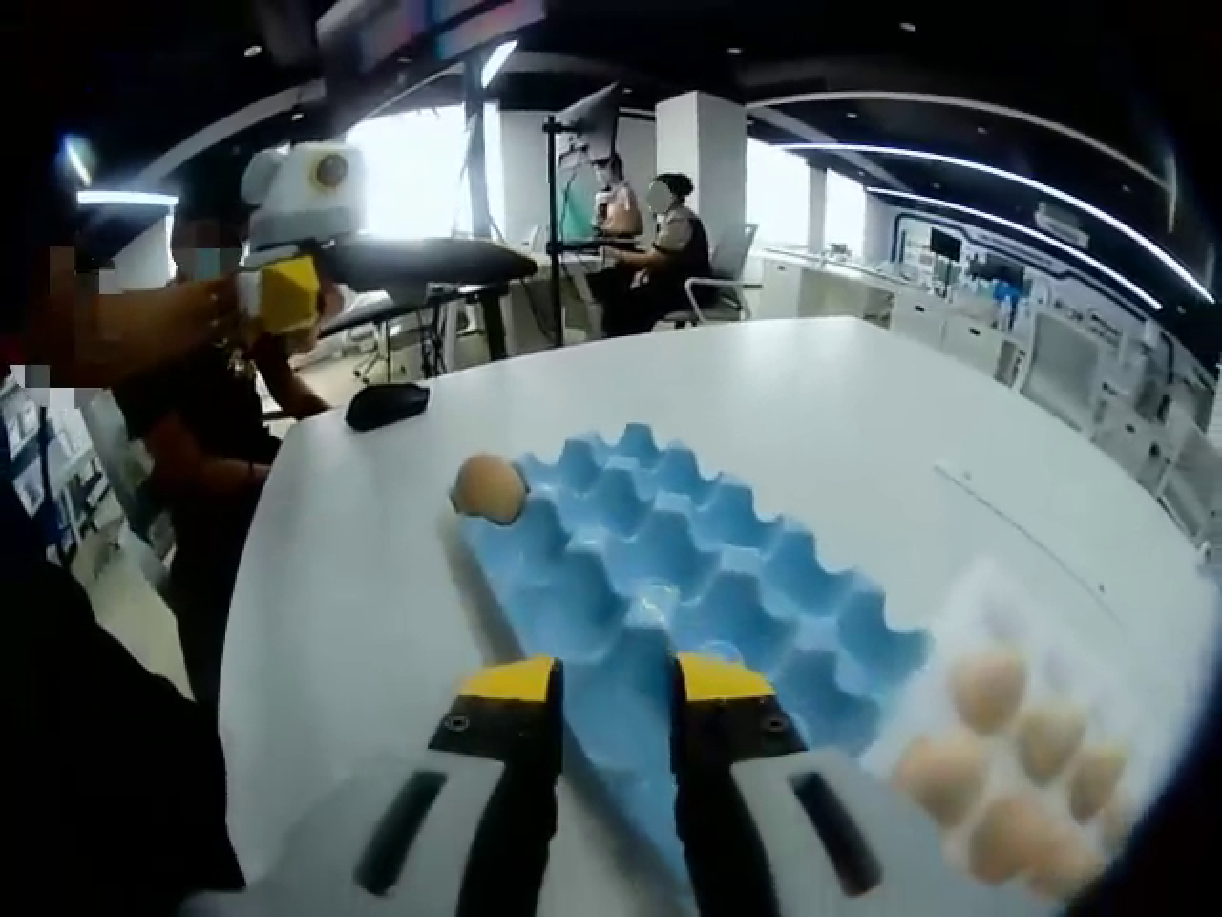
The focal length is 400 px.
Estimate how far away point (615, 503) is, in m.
0.22
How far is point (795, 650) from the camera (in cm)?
13.4
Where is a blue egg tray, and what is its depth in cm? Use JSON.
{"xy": [634, 558], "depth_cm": 18.6}
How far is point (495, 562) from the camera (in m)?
0.18
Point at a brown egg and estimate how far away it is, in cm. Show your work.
Pixel: (489, 488)
Edge pixels: (456, 479), (523, 496)
Span in pixels = √((523 - 456)² + (496 - 479)²) = 69 px
Actual span ≈ 3.8 cm
Depth = focal length × actual span / span in pixels = 400 × 3.8 / 69 = 22.0 cm
